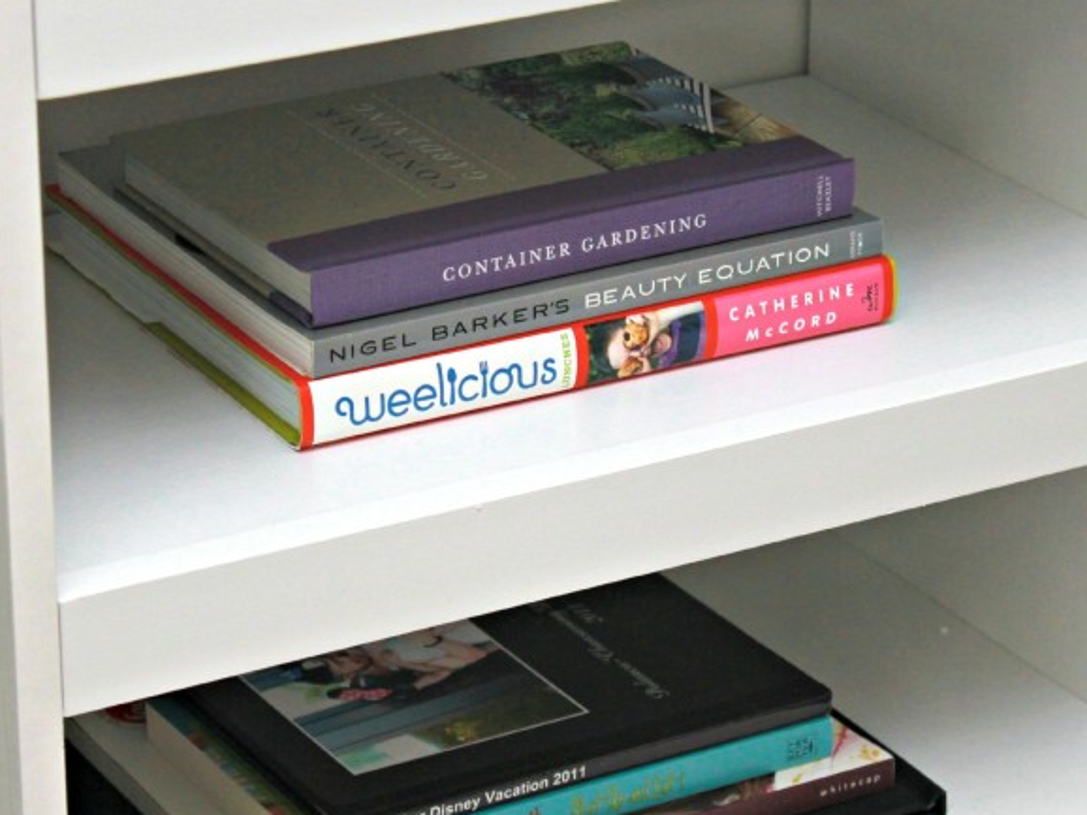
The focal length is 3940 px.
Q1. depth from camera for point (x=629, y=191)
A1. Around 1.34 meters

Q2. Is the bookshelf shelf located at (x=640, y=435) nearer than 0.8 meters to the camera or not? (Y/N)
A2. N

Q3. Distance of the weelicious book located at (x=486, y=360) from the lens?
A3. Around 1.30 meters

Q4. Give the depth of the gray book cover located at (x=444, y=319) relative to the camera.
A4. Around 1.29 meters

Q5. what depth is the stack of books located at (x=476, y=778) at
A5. Around 1.37 meters

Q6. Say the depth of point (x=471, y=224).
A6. Around 1.31 meters

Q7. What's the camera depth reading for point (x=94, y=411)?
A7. Around 1.29 meters

